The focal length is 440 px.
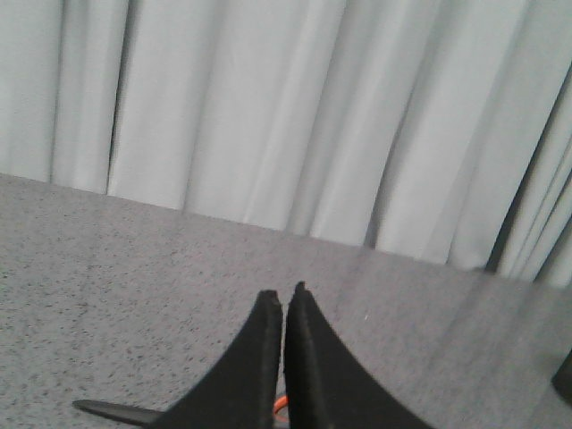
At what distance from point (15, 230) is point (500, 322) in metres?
0.618

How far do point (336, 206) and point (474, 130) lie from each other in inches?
9.05

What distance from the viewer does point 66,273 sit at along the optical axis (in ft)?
1.429

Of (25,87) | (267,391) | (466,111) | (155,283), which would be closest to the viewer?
(267,391)

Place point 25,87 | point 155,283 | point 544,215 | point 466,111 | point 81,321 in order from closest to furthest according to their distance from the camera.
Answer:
point 81,321 < point 155,283 < point 25,87 < point 466,111 < point 544,215

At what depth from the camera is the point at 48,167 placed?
0.591 metres

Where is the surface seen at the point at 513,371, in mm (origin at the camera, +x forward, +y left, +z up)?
(513, -261, -201)

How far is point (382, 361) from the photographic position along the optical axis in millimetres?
457

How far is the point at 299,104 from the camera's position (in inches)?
23.25

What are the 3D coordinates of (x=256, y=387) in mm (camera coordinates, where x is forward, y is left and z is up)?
(71, 5, -30)

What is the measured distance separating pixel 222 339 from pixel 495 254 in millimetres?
580

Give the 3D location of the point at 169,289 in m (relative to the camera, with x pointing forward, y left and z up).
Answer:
(0.461, 0.123, -0.096)

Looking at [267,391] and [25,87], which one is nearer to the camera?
[267,391]

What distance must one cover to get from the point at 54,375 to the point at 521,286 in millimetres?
715

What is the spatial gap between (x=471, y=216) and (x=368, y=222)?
189 mm

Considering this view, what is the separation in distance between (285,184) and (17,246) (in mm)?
338

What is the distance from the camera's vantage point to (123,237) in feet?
1.731

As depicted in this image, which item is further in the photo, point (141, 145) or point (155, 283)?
point (141, 145)

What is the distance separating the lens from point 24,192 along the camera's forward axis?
0.554m

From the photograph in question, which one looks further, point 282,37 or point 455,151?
point 455,151

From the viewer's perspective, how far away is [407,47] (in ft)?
1.975

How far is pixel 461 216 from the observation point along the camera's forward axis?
0.755 metres

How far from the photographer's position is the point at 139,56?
549mm
